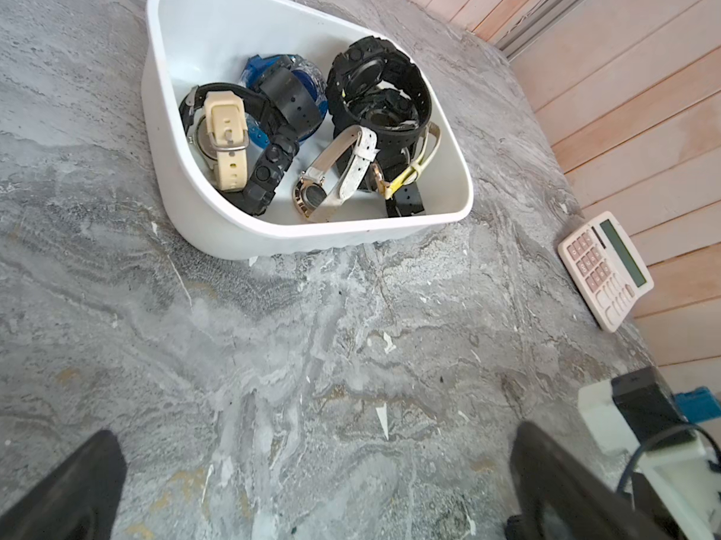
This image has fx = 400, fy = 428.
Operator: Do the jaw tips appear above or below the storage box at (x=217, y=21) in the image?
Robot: below
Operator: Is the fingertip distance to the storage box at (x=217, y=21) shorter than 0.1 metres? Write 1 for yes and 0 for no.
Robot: 0
